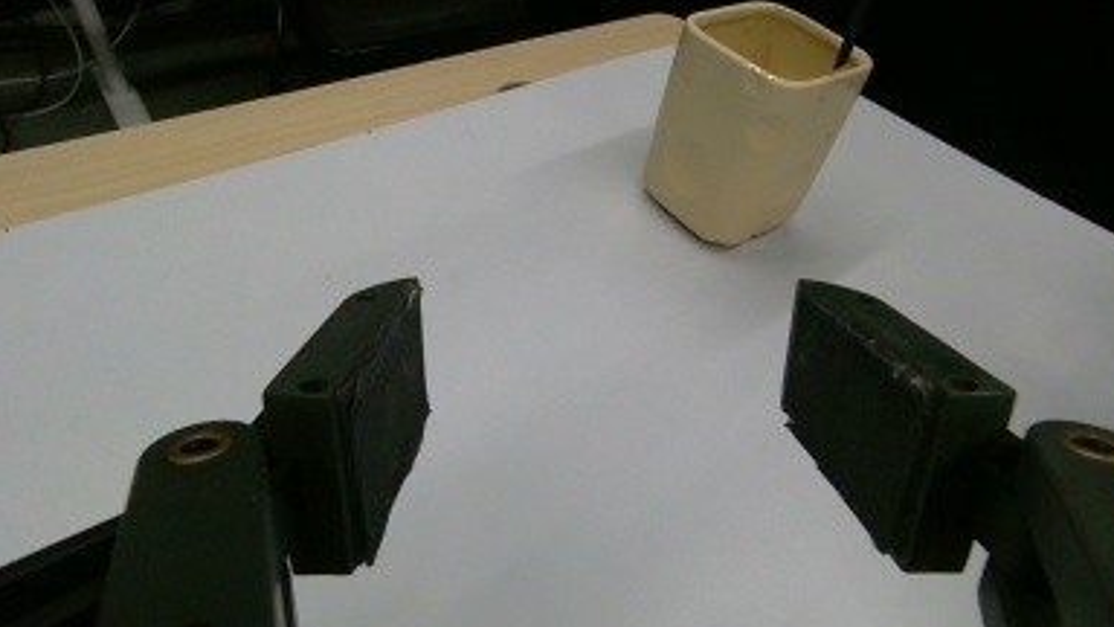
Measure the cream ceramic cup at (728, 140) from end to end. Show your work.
Actual size ≈ 13.3 cm
Endpoints: (684, 226), (796, 12)
Size in the image = √((796 − 684)² + (226 − 12)²) = 242 px
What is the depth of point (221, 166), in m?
0.404
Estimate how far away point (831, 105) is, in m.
0.317
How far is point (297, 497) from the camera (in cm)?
7.4
